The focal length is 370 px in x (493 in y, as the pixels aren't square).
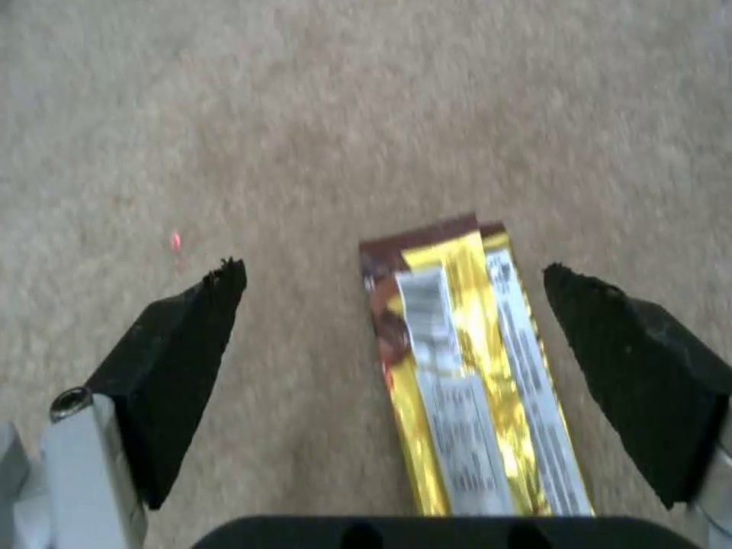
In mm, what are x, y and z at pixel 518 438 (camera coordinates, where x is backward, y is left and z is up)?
(-137, -56, -45)

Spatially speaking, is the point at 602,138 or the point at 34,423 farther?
the point at 602,138

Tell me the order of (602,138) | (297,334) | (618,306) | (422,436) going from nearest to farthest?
(618,306)
(422,436)
(297,334)
(602,138)

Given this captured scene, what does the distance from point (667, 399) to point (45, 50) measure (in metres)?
0.385

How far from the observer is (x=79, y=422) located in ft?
0.203

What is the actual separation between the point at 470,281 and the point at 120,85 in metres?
0.250

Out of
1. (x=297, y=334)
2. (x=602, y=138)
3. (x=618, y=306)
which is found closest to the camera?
(x=618, y=306)

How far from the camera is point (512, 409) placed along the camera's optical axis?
0.464 feet

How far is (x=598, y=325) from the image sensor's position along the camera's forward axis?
98mm

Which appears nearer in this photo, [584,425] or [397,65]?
[584,425]

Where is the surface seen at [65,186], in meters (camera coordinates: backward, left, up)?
(-0.215, 0.176, 0.040)

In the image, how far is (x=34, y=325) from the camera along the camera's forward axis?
17.9 cm

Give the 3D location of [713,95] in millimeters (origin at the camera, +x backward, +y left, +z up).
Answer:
(-215, -201, 79)

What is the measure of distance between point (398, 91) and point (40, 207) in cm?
21.4

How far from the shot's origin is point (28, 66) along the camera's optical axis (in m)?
0.265

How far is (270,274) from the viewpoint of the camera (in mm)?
183

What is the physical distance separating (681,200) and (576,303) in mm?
132

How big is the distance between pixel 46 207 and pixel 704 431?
0.942ft

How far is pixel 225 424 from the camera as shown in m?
0.155

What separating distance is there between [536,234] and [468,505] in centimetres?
10.6

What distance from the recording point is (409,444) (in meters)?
0.136

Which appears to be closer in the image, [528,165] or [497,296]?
[497,296]

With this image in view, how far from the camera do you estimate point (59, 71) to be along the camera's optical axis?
0.856ft
